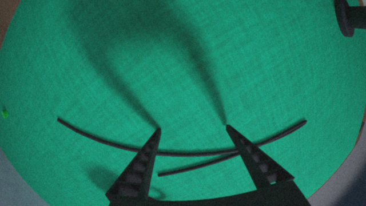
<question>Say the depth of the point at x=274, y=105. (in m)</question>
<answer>~0.158 metres.</answer>
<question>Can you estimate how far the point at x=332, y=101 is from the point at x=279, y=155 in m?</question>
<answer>~0.174 metres.</answer>
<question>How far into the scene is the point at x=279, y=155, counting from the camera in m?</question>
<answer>~0.195 metres.</answer>
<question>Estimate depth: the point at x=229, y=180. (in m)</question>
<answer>~0.202 metres.</answer>
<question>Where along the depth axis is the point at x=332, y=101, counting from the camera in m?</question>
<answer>~0.167 metres.</answer>
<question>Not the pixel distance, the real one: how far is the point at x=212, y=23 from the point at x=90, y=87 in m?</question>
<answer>~0.156 metres.</answer>
